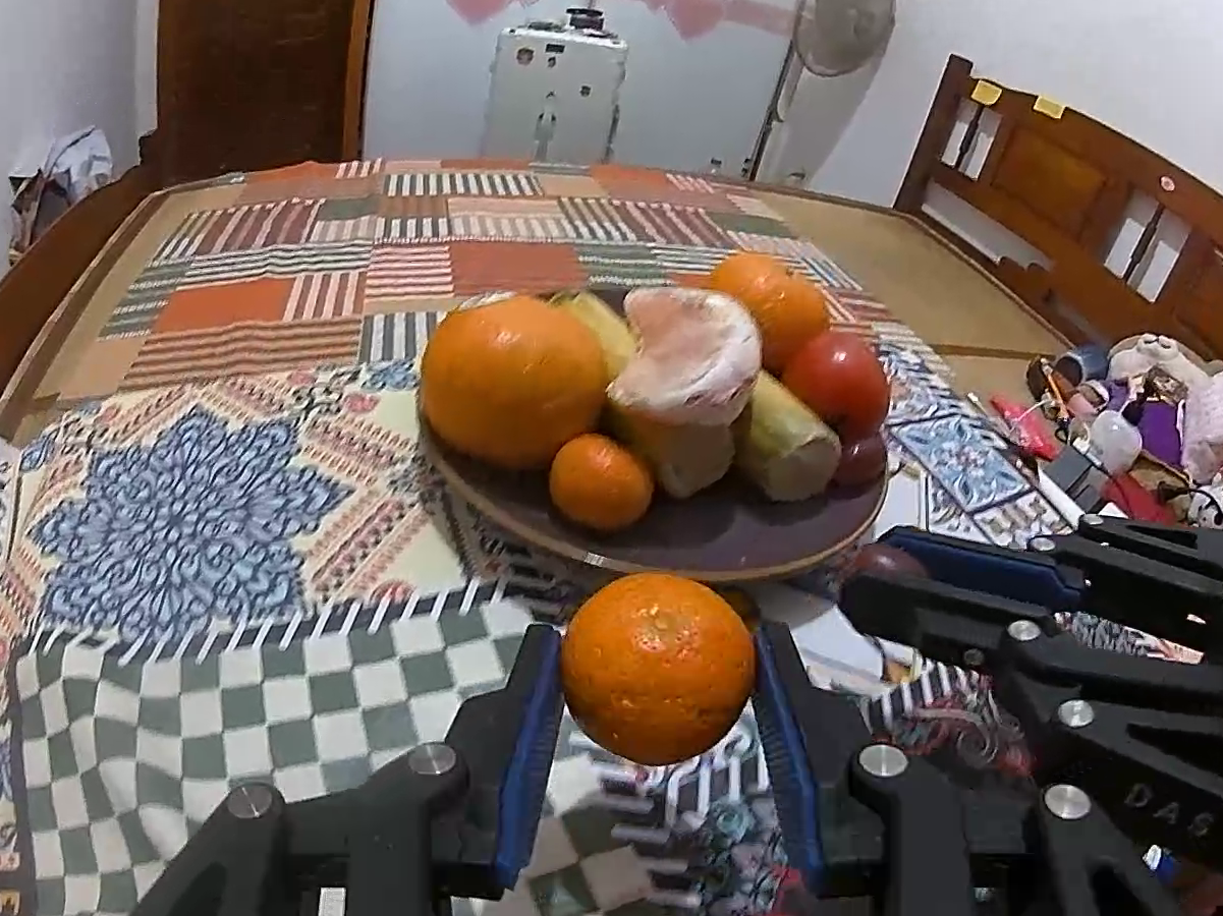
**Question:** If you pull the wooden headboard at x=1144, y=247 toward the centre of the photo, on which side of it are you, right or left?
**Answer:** Left

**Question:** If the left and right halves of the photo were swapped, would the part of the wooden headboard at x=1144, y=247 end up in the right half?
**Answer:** No

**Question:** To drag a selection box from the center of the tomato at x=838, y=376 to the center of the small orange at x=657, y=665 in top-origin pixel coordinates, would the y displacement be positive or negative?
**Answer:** Positive

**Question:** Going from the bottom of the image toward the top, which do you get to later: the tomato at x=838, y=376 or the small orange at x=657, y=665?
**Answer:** The tomato

